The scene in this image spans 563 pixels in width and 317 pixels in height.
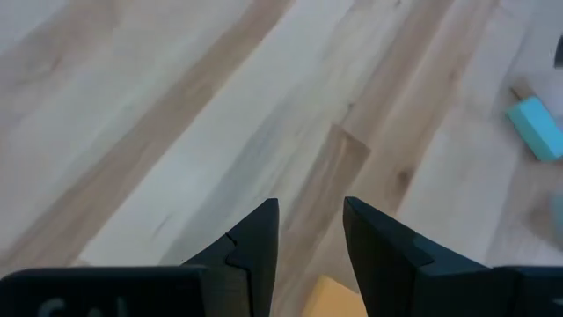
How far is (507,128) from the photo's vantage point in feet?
0.93

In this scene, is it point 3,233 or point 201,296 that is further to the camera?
point 3,233

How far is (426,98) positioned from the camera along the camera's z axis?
0.27 m

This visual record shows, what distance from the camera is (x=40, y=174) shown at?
0.19 metres

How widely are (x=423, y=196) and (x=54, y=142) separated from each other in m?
0.28

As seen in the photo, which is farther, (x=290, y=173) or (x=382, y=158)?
(x=382, y=158)

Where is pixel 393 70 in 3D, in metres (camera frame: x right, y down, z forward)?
(0.104, -0.086, 0.270)

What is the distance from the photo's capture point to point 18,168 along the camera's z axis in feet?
0.61

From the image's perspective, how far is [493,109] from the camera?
0.935 ft

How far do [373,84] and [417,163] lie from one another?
0.265 feet

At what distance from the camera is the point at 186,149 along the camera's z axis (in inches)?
8.32

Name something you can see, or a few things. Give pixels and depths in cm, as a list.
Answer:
- orange block (339, 298): 19.6 cm

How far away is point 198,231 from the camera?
0.20 metres

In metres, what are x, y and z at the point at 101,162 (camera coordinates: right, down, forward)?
(-0.127, 0.000, 0.197)

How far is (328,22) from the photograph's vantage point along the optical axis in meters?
0.27

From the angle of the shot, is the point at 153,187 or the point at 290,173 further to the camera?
the point at 290,173

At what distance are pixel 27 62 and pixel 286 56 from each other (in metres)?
0.19

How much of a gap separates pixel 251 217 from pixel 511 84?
343 mm
